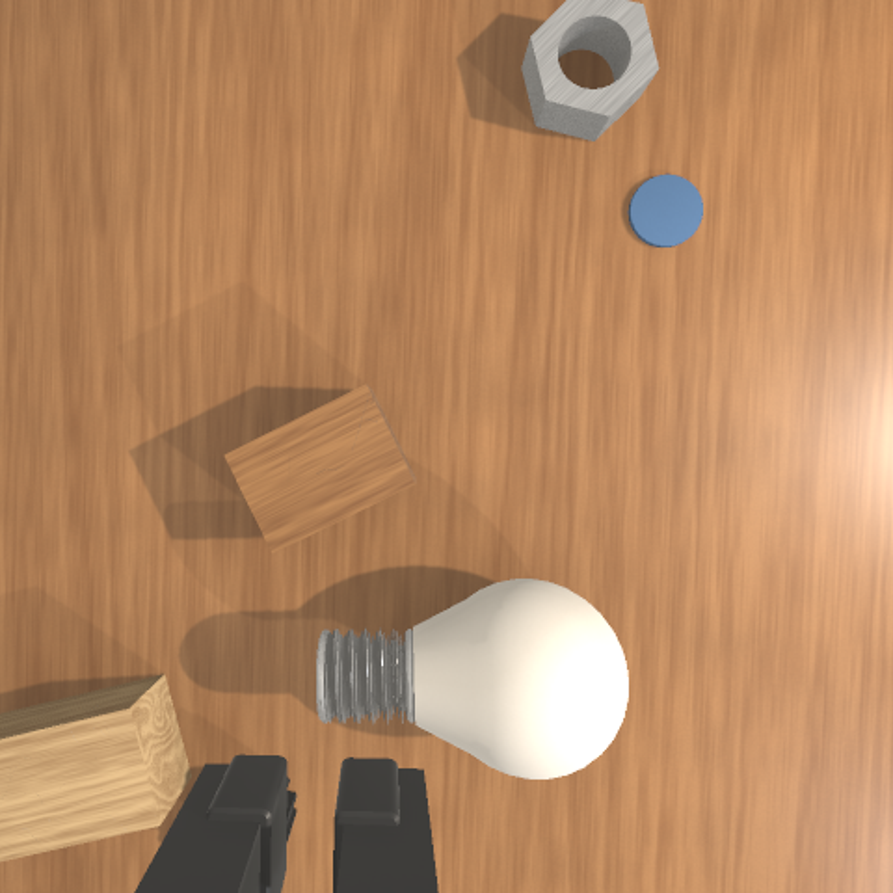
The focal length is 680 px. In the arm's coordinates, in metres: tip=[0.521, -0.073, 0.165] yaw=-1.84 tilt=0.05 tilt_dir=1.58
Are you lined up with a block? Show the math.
Block: pixel (320, 467)
Going straight down, the gripper lands at: (366, 616)
Error right in the image ≈ -0.011 m
Error up in the image ≈ 0.049 m
Image right, in the arm's axes = (cos(yaw), sin(yaw)) = (cos(-1.84), sin(-1.84)) = (-0.266, -0.964)
Image up, in the arm's axes = (-sin(yaw), cos(yaw)) = (0.964, -0.266)
Move = error right × image right + error up × image up = -0.011 × (-0.266, -0.964) + 0.049 × (0.964, -0.266) = (0.050, -0.002) m
Goal = tip + move = (0.521, -0.073) + (0.050, -0.002) = (0.571, -0.075) m
Distance to move = √(0.050² + (-0.002)²) = 0.050 m
Lined up (within 0.02 m)? 0.050 ≥ 0.02, so no
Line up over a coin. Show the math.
Coin: pixel (665, 211)
Going straight down, the gripper lands at: (366, 616)
Error right in the image ≈ 0.088 m
Error up in the image ≈ 0.127 m
Image right, in the arm's axes = (cos(yaw), sin(yaw)) = (cos(-1.84), sin(-1.84)) = (-0.266, -0.964)
Image up, in the arm's axes = (-sin(yaw), cos(yaw)) = (0.964, -0.266)
Move = error right × image right + error up × image up = 0.088 × (-0.266, -0.964) + 0.127 × (0.964, -0.266) = (0.099, -0.119) m
Goal = tip + move = (0.521, -0.073) + (0.099, -0.119) = (0.620, -0.192) m
Distance to move = √(0.099² + (-0.119)²) = 0.155 m
Lined up before moving (within 0.02 m)? 0.155 ≥ 0.02, so no
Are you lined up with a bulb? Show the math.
Bulb: pixel (492, 678)
Going straight down, the gripper lands at: (366, 616)
Error right in the image ≈ 0.034 m
Error up in the image ≈ -0.001 m
Image right, in the arm's axes = (cos(yaw), sin(yaw)) = (cos(-1.84), sin(-1.84)) = (-0.266, -0.964)
Image up, in the arm's axes = (-sin(yaw), cos(yaw)) = (0.964, -0.266)
Move = error right × image right + error up × image up = 0.034 × (-0.266, -0.964) + (-0.001) × (0.964, -0.266) = (-0.010, -0.033) m
Goal = tip + move = (0.521, -0.073) + (-0.010, -0.033) = (0.511, -0.106) m
Distance to move = √((-0.010)² + (-0.033)²) = 0.034 m
Lined up (within 0.02 m)? 0.034 ≥ 0.02, so no
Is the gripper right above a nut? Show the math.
Nut: pixel (601, 36)
Going straight down, the gripper lands at: (366, 616)
Error right in the image ≈ 0.067 m
Error up in the image ≈ 0.176 m
Image right, in the arm's axes = (cos(yaw), sin(yaw)) = (cos(-1.84), sin(-1.84)) = (-0.266, -0.964)
Image up, in the arm's axes = (-sin(yaw), cos(yaw)) = (0.964, -0.266)
Move = error right × image right + error up × image up = 0.067 × (-0.266, -0.964) + 0.176 × (0.964, -0.266) = (0.152, -0.111) m
Goal = tip + move = (0.521, -0.073) + (0.152, -0.111) = (0.673, -0.184) m
Distance to move = √(0.152² + (-0.111)²) = 0.188 m
Lined up (within 0.02 m)? 0.188 ≥ 0.02, so no
